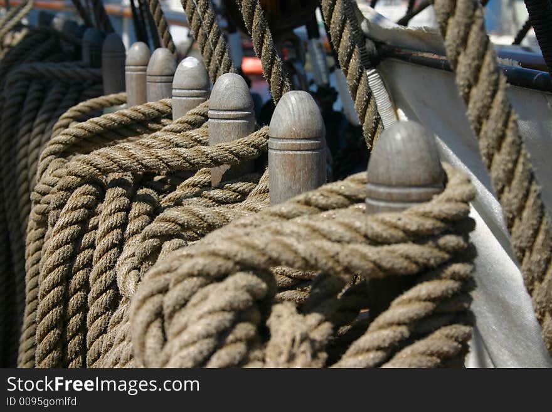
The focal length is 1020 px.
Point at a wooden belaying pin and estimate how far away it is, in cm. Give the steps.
Position in the image: (399, 189)
Endpoints: (375, 316), (411, 123)
Size in the image = √((411 − 375)² + (316 − 123)²) = 196 px
Real size ≈ 12.0 cm
Distance from the camera = focal length × real size ÷ size in the image = 1020 × 12.0 ÷ 196 = 62.4 cm
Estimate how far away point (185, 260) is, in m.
0.64
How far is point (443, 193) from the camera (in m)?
0.62
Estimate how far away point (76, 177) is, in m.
0.88
